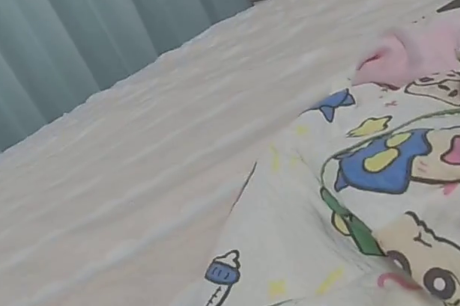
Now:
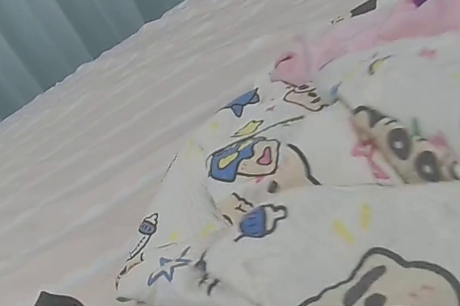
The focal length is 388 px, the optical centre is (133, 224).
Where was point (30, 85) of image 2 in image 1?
[35, 119]
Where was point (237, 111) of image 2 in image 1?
[327, 113]
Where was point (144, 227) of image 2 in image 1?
[217, 273]
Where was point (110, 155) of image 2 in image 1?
[136, 181]
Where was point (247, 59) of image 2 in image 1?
[304, 72]
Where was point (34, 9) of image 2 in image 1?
[44, 39]
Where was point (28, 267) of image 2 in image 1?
out of view
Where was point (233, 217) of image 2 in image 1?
[415, 253]
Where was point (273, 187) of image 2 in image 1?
out of view
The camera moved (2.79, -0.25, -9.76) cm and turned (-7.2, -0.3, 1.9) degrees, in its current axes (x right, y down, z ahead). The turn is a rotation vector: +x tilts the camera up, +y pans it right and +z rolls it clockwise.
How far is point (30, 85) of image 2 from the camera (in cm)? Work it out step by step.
In image 1: (35, 119)
Lens distortion: too large to triangulate
Estimated depth ≈ 126.6 cm
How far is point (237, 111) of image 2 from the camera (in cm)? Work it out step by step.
In image 1: (327, 113)
Lens distortion: too large to triangulate
Estimated depth ≈ 28.1 cm
